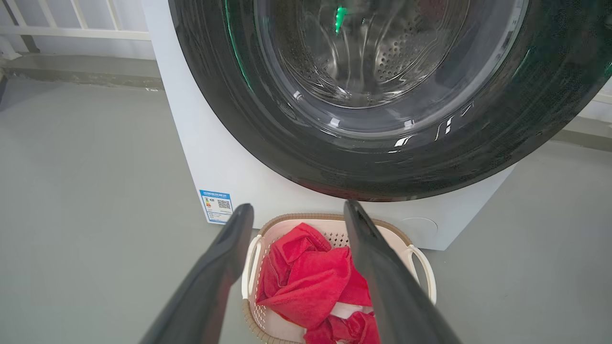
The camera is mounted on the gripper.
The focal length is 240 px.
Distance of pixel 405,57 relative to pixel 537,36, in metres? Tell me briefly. The segment joining pixel 537,36 and pixel 405,57 has a length of 0.13 metres.
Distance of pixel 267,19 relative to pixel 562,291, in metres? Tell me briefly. The segment joining pixel 562,291 and pixel 267,19 has a length of 0.78 metres.
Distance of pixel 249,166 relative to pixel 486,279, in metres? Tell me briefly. The segment joining pixel 486,279 and pixel 249,166 has a length of 0.55 metres.
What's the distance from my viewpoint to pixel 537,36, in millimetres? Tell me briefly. From where the picture was taken, pixel 537,36 is about 226 millimetres away.
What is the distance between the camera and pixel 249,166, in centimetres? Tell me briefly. Relative to the camera, pixel 249,166 sits at a depth of 41 centimetres.
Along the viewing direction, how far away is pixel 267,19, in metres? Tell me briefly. The distance from the camera to pixel 267,19 is 0.27 metres.
